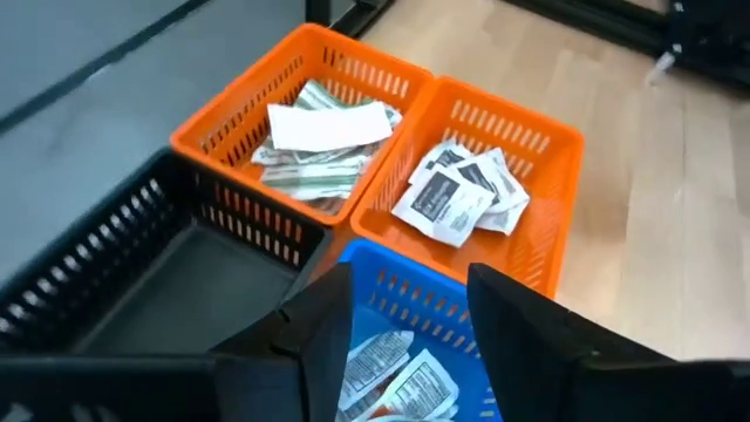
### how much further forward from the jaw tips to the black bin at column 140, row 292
92 millimeters

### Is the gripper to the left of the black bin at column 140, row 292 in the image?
no

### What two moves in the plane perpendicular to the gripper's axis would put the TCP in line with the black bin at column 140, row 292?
148 millimeters left and 61 millimeters down

